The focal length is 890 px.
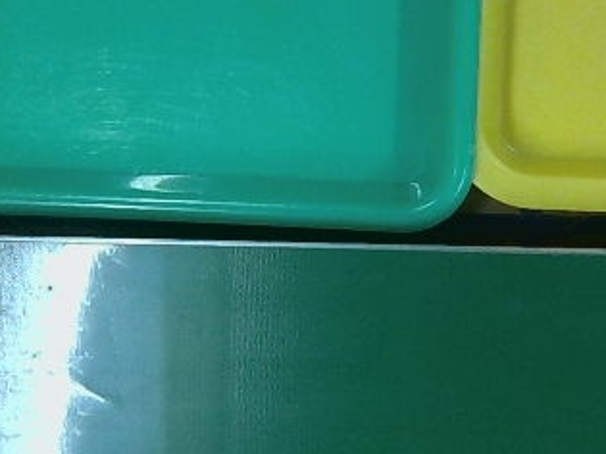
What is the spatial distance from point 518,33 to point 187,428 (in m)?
0.221

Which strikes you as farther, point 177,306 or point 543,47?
point 543,47

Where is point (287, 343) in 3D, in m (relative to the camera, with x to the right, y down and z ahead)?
(-0.006, 0.045, 0.350)

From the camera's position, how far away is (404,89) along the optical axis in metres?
0.399

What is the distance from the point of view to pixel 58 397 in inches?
14.31

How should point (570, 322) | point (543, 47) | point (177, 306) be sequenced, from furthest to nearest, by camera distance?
point (543, 47)
point (177, 306)
point (570, 322)

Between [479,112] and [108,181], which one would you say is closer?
[479,112]

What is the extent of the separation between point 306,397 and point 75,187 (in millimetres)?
141

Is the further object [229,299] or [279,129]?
[279,129]

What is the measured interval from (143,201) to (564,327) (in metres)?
0.185

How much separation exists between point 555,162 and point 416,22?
3.44 inches

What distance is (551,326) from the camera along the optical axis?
33.5 centimetres

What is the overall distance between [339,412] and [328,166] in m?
0.116

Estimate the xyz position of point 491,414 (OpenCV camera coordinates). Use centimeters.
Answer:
(7.3, 7.3, 34.0)

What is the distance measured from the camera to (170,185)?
0.407 m

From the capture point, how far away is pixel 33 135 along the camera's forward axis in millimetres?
427

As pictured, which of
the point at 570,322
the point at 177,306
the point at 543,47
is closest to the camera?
the point at 570,322

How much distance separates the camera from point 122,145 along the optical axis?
421mm

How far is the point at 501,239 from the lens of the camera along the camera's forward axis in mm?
405

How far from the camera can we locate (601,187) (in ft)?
1.208

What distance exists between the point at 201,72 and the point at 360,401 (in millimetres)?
167

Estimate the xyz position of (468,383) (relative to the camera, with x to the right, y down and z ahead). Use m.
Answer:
(0.064, 0.061, 0.341)

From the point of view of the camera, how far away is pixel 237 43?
41.1 centimetres
